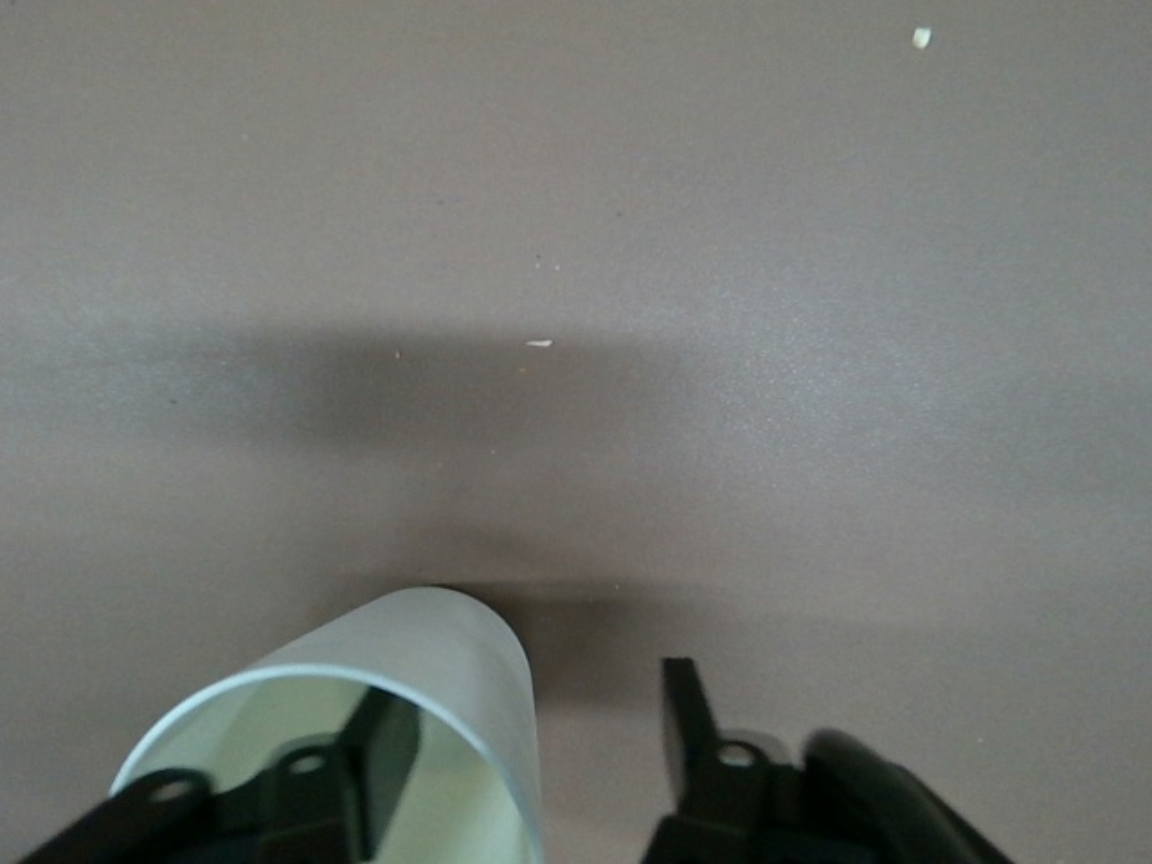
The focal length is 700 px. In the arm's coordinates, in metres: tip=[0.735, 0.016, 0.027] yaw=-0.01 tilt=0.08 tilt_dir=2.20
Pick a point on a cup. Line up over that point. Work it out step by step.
Cup: pixel (434, 668)
Going straight down, the gripper lands at: (534, 688)
Gap right in the picture ~ -0.014 m
Gap up in the picture ~ 0.019 m
Picture right, in the arm's axes = (cos(yaw), sin(yaw)) = (cos(-0.01), sin(-0.01)) = (1.000, -0.010)
Picture up, in the arm's axes = (-sin(yaw), cos(yaw)) = (0.010, 1.000)
Move = gap right * picture right + gap up * picture up = -0.014 * (1.000, -0.010) + 0.019 * (0.010, 1.000) = (-0.014, 0.019) m
Target = tip + move = (0.735, 0.016) + (-0.014, 0.019) = (0.721, 0.035) m
Length of the move = sqrt((-0.014)**2 + 0.019**2) = 0.024 m
Lined up to begin with (within 0.02 m)? 0.024 >= 0.02, so no
